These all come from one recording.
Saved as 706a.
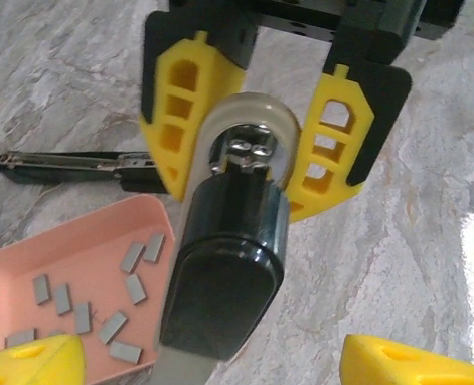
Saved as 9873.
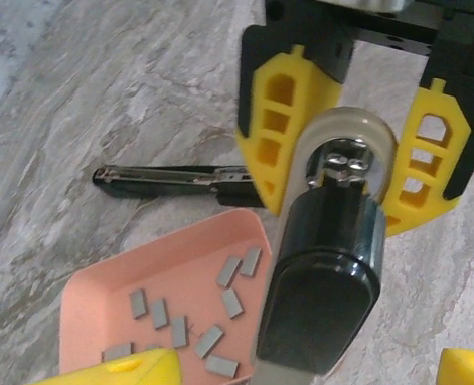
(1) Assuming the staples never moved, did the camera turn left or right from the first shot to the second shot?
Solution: left
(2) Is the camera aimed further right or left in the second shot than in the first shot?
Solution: left
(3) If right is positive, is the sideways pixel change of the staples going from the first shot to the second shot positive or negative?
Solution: positive
